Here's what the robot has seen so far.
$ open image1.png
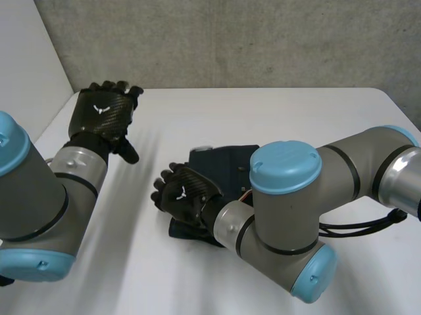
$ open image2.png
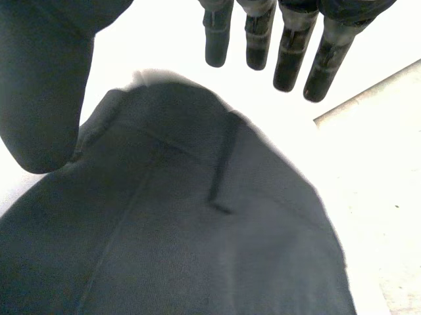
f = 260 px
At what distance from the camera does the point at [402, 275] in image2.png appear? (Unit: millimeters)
around 533 millimeters
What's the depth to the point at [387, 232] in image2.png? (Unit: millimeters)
around 584 millimeters
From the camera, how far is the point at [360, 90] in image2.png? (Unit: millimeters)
around 773 millimeters
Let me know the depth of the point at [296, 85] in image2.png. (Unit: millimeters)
around 759 millimeters
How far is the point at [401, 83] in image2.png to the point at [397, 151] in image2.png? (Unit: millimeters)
around 212 millimeters
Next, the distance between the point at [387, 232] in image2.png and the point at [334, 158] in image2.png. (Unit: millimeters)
around 240 millimeters
